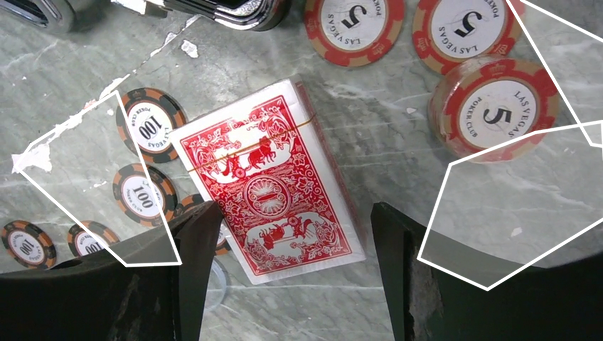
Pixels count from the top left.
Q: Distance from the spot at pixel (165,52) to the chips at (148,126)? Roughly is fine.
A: 4 cm
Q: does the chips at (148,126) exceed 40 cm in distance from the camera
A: no
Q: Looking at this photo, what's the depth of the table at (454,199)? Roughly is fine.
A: 15 cm
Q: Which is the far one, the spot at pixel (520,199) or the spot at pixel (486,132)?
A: the spot at pixel (520,199)
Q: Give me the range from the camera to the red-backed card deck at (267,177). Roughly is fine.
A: 14 cm
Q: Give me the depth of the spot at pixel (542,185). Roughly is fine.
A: 14 cm
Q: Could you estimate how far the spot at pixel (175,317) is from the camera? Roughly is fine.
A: 10 cm
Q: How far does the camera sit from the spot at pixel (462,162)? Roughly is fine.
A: 14 cm
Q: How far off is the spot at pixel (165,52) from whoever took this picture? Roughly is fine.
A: 15 cm
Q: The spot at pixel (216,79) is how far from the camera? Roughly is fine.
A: 15 cm
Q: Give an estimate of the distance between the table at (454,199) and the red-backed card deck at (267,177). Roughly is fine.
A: 9 cm
